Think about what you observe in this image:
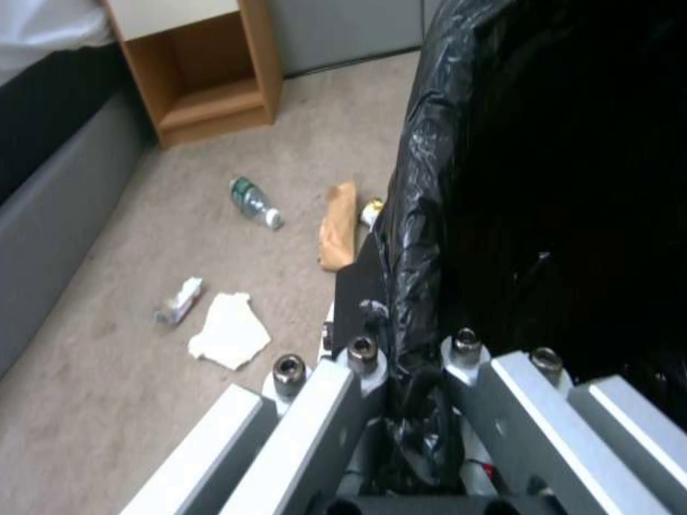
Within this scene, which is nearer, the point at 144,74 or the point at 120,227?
the point at 120,227

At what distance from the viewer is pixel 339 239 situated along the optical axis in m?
0.73

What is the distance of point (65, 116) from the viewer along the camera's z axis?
0.85 metres

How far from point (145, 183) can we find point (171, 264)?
1.230ft

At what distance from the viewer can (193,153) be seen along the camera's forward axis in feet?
3.76

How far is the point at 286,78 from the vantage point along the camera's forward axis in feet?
4.57

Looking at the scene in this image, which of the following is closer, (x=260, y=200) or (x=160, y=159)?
(x=260, y=200)

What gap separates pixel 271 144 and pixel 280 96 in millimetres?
271

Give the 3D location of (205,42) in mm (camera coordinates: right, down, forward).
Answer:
(-499, -581, 1286)

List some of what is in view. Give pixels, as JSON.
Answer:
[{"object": "black bag", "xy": [505, 178]}]

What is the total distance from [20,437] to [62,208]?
15.83 inches

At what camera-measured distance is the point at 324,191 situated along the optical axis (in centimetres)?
89.7

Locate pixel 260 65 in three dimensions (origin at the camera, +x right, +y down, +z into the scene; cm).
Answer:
(-25.8, -44.9, 111.8)

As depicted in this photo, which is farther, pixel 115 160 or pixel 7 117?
pixel 115 160

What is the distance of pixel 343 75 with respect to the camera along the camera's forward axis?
51.68 inches

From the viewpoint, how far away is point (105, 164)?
3.221 ft

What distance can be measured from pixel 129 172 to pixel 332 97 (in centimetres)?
66.8

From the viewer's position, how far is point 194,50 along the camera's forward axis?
1.30 m
